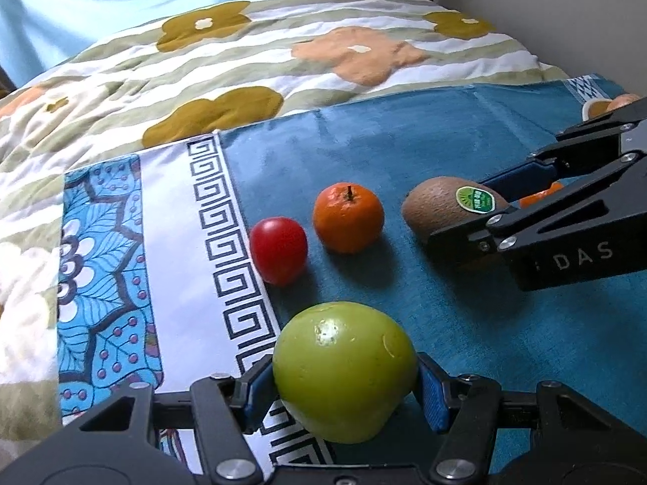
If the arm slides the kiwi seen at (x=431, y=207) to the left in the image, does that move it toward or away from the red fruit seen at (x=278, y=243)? Toward
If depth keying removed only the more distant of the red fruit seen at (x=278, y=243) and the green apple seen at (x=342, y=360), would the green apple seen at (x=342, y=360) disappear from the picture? No
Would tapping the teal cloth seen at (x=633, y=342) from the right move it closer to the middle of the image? Yes
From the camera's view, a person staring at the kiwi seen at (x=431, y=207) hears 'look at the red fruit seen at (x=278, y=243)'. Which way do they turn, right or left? Left
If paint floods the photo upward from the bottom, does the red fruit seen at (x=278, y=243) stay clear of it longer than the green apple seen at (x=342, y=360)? Yes
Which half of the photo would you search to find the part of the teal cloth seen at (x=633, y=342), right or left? Right
